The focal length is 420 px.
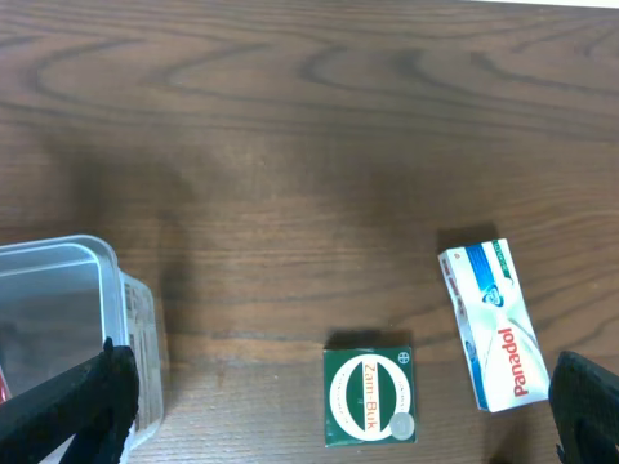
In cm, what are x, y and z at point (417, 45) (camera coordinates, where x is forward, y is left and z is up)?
(39.3, -10.4, 17.9)

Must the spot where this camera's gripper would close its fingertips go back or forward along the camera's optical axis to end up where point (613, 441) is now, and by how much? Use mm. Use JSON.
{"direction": "back", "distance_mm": 24}

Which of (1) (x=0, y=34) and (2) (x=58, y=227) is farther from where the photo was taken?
(1) (x=0, y=34)

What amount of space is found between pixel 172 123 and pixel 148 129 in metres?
0.020

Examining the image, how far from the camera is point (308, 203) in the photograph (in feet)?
1.145

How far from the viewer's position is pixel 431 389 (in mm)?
310

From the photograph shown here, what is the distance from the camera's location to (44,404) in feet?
0.234

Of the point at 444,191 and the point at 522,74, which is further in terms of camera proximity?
the point at 522,74

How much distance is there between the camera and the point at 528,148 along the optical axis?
366mm

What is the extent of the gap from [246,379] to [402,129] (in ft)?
0.804

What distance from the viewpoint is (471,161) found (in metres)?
0.361

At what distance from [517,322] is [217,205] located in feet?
0.816

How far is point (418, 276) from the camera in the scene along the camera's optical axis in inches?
13.13

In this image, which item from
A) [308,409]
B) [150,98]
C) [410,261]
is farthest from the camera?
[150,98]

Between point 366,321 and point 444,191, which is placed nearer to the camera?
point 366,321

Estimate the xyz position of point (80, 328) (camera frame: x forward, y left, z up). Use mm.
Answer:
(320, 167, -71)

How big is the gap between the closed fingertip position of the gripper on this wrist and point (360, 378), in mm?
205

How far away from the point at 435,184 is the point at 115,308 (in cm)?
25.9

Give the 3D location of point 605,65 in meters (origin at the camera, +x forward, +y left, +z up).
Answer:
(0.393, -0.297, 0.168)

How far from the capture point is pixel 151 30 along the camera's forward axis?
1.281 feet

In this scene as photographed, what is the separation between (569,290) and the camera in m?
0.332

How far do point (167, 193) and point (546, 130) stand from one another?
1.122ft

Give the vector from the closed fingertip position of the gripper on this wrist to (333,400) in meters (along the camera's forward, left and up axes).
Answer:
(0.189, -0.009, -0.080)

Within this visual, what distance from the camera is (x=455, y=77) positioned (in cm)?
38.4

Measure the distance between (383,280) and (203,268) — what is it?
14.2cm

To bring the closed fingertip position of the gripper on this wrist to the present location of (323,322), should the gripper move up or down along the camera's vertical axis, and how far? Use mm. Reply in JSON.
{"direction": "down", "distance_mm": 36}

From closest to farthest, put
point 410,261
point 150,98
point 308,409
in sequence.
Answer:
point 308,409, point 410,261, point 150,98
